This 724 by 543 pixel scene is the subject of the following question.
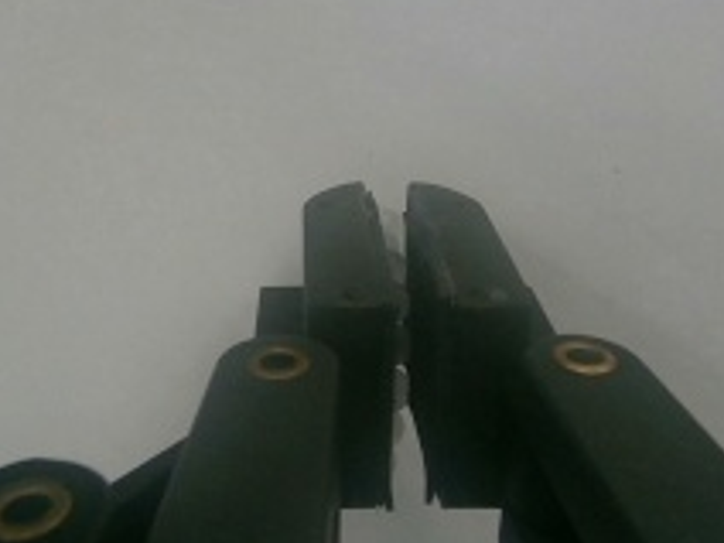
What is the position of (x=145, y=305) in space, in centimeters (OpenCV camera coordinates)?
(-4.7, 0.7, 15.8)

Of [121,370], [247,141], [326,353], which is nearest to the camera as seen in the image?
[326,353]

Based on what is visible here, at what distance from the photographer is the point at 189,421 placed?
0.477ft

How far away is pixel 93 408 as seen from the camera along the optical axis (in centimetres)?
14.7

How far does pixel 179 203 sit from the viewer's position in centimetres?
17.0

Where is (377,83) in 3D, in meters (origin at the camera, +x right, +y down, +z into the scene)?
(0.004, -0.047, 0.184)

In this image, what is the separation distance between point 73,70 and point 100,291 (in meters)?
0.070

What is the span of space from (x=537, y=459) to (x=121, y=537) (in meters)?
0.039

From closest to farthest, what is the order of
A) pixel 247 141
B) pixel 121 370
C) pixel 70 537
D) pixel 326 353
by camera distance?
pixel 70 537 < pixel 326 353 < pixel 121 370 < pixel 247 141

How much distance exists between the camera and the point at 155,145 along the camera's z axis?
179mm

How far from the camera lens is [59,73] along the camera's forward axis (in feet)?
0.631

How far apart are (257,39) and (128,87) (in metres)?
0.036

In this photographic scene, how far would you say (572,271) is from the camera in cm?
15.7

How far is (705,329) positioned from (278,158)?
0.324 ft

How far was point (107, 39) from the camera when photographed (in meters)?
0.198

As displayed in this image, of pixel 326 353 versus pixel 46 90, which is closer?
pixel 326 353

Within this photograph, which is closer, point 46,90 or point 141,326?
point 141,326

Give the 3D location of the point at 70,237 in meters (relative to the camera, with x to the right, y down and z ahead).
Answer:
(-0.067, -0.008, 0.167)

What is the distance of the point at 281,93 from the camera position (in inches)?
7.26

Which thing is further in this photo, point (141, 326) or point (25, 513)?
point (141, 326)

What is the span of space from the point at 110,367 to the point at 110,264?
2.5 centimetres

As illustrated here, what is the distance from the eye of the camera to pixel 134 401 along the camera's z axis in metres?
0.148

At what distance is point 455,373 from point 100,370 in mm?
95
